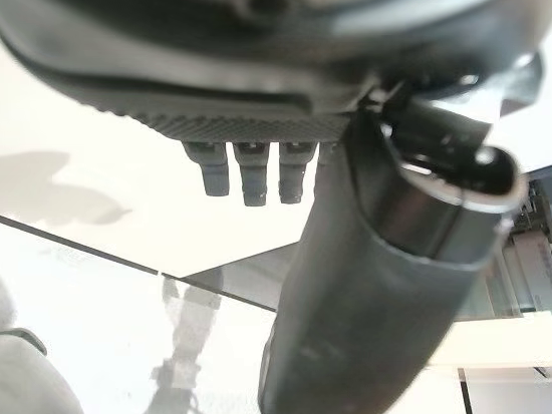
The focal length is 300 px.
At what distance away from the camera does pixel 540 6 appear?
0.208 feet

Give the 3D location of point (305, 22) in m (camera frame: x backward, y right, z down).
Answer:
(-0.047, 0.004, -0.027)

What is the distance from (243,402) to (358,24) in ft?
3.009

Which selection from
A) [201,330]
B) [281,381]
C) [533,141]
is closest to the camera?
[281,381]

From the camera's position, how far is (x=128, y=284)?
0.681m

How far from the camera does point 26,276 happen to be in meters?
0.576

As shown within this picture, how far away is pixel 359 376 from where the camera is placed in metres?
0.058

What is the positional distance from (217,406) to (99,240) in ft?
1.595

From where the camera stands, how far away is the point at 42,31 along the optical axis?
0.051m

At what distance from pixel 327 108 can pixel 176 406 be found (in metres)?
0.799

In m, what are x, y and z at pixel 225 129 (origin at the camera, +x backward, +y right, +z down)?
(-0.079, -0.013, -0.019)

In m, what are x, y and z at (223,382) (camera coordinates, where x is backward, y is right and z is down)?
(-0.760, -0.133, 0.445)

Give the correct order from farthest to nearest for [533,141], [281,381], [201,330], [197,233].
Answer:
[201,330]
[197,233]
[533,141]
[281,381]

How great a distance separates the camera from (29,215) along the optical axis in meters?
0.524

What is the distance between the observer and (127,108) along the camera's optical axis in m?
0.070

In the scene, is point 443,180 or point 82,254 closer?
point 443,180

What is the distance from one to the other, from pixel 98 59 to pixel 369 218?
5.3 cm

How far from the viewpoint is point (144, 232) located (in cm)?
54.7

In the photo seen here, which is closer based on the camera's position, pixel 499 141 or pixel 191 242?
pixel 499 141

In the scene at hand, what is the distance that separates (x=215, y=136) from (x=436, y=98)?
0.176 ft

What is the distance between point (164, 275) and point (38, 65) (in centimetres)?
73.4

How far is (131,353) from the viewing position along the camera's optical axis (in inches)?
25.37

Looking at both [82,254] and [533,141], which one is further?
[82,254]
